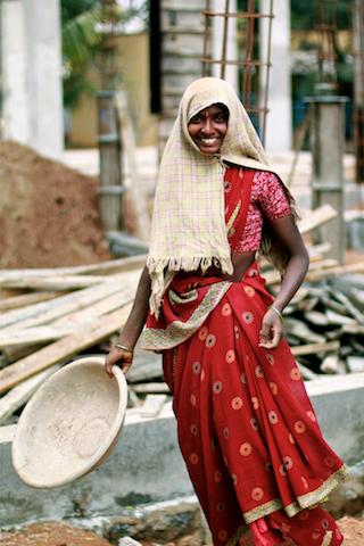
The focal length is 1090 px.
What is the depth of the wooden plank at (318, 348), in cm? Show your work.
Edges: (291, 351), (339, 345)
Physical size ≈ 27.9 cm
Size in the image = √((339 − 291)² + (351 − 345)²) = 48 px
Distance from the camera = focal length × physical size / size in the image = 1090 × 27.9 / 48 = 633.6 cm
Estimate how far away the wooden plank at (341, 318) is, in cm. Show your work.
Edges: (325, 311), (356, 323)
Physical size ≈ 19.8 cm
Size in the image = √((356 − 325)² + (323 − 311)²) = 33 px
Distance from the camera = focal length × physical size / size in the image = 1090 × 19.8 / 33 = 654.0 cm
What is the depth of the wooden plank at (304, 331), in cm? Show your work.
Edges: (284, 320), (325, 341)
Physical size ≈ 26.9 cm
Size in the image = √((325 − 284)² + (341 − 320)²) = 46 px
Distance from the camera = focal length × physical size / size in the image = 1090 × 26.9 / 46 = 637.4 cm
